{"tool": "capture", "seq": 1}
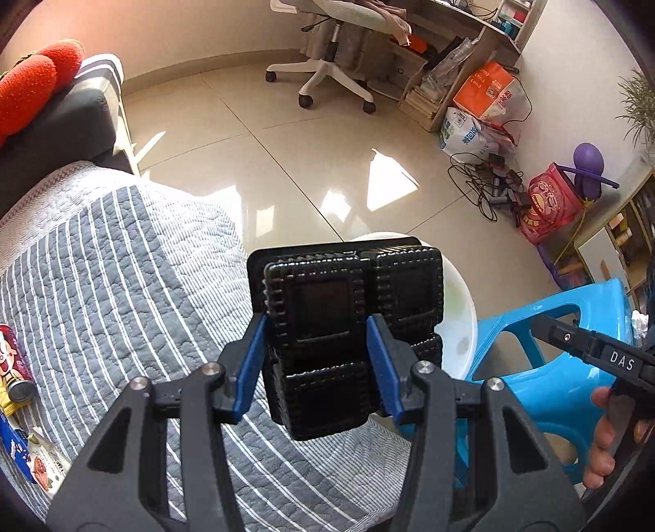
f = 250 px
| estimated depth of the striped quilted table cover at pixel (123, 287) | 0.208 m |
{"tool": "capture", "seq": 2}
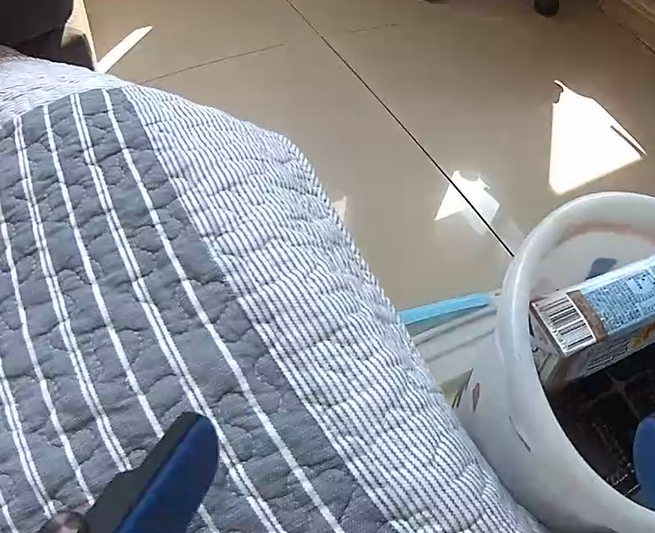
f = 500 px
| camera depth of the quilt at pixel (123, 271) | 0.231 m |
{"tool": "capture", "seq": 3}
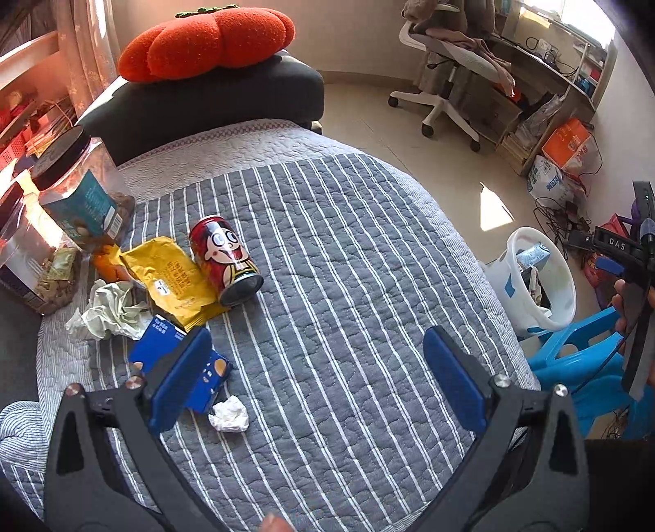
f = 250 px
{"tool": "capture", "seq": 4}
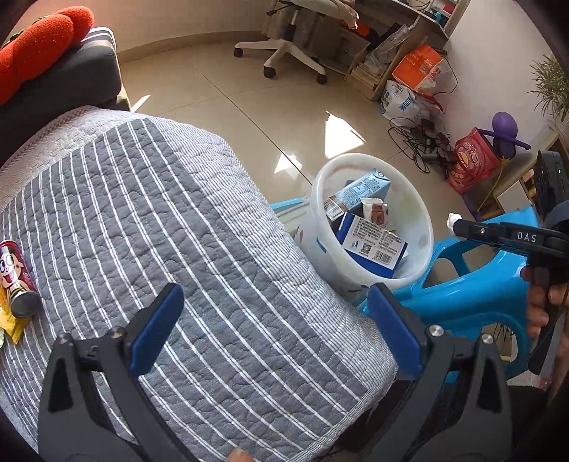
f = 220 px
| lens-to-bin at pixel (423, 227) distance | 0.265 m |
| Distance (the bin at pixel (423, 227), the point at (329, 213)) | 0.152 m |
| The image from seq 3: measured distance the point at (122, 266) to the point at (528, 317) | 0.522 m |
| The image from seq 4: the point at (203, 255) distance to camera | 0.210 m |
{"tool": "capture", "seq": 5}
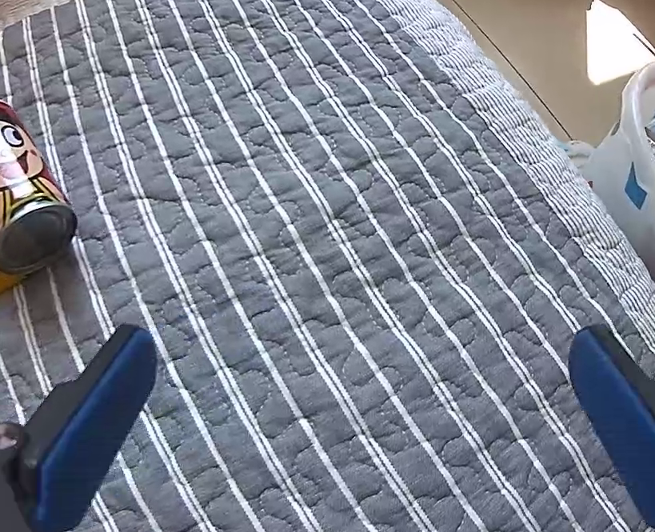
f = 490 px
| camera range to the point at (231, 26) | 0.301 m |
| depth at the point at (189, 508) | 0.198 m |
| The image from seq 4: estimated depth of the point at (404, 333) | 0.068 m |
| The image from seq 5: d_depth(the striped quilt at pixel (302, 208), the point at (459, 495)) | 0.047 m |
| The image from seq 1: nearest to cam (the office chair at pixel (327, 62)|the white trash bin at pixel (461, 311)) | The white trash bin |
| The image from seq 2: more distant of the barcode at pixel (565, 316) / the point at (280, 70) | The point at (280, 70) |
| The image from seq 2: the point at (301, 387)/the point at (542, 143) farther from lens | The point at (542, 143) |
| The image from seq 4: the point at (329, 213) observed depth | 0.258 m |
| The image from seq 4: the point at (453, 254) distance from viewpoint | 0.502 m |
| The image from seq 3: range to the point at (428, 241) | 0.323 m |
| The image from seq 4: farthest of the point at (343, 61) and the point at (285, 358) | The point at (343, 61) |
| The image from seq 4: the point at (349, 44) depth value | 1.208 m |
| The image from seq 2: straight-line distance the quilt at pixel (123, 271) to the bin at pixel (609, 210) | 0.256 m |
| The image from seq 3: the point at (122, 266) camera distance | 0.211 m |
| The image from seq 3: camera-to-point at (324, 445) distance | 0.184 m |
